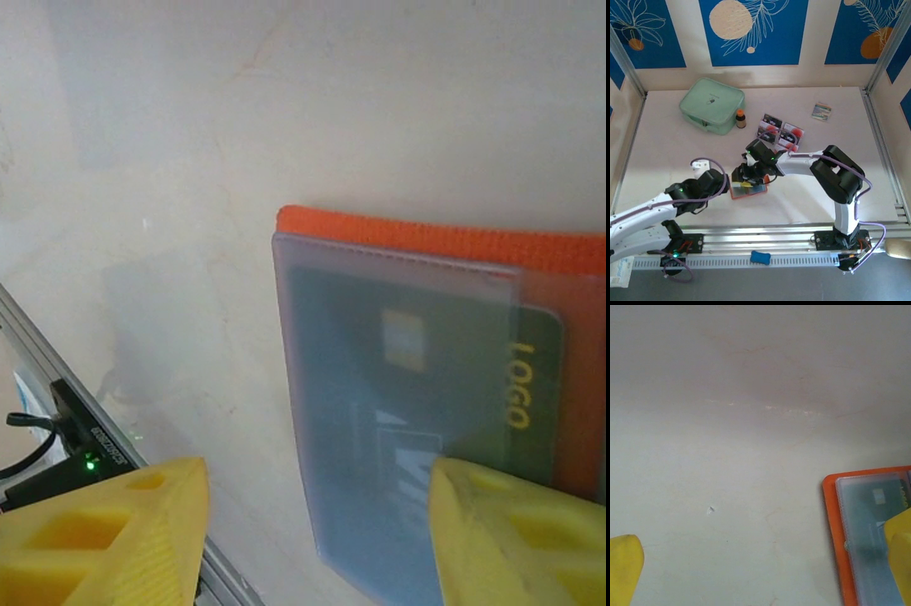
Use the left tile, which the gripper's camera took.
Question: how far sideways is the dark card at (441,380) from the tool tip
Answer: Estimate: 2.2 cm right.

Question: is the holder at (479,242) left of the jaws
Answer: No.

